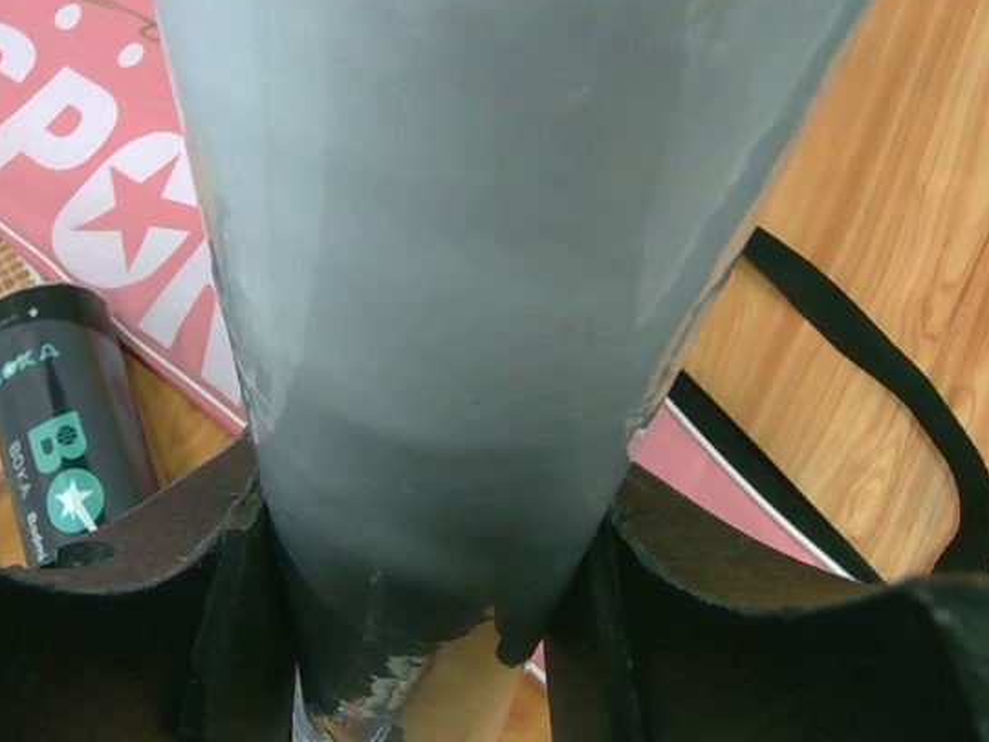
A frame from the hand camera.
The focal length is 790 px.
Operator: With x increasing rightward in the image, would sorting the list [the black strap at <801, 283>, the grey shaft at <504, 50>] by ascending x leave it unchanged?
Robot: No
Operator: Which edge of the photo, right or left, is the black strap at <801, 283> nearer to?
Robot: Right
